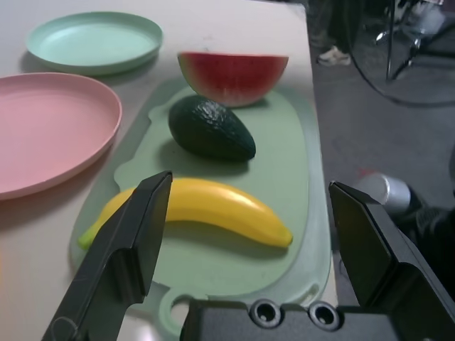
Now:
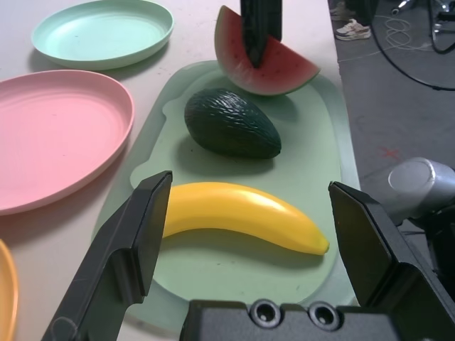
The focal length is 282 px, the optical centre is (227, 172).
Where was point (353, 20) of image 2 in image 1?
[334, 48]
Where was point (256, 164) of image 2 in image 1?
[232, 167]
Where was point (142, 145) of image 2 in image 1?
[127, 146]
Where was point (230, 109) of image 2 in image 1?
[210, 115]
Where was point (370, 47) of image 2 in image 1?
[349, 73]
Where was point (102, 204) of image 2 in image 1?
[86, 197]
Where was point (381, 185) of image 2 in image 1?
hidden
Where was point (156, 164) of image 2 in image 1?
[139, 163]
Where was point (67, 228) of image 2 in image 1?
[50, 217]
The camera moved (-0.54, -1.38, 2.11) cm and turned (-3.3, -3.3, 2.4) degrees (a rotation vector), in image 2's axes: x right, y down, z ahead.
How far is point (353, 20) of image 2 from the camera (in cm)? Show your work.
Same point in image 1: (334, 48)
Lens distortion: small
With the camera's turn undone = (334, 48) rotated by (3.3, 3.3, -2.4) degrees = (350, 20)
Parallax in x = 350 - 353 = -3 px, too small to triangulate
Depth by eye ≈ 190.2 cm
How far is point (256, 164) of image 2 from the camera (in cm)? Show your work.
Same point in image 1: (232, 167)
Lens distortion: small
With the camera's turn undone = (232, 167) rotated by (3.3, 3.3, -2.4) degrees = (248, 150)
Parallax in y = 150 - 164 = -14 px
Pixels from centre = 150 - 172 = -22 px
Depth = (focal length · move down - pixels from centre · move ahead) / parallax = (282 · (-1.38) - (-22) · 2.11) / (-14) = (-389.16 - (-46.42)) / (-14) = -342.74 / (-14) = 24.5 cm
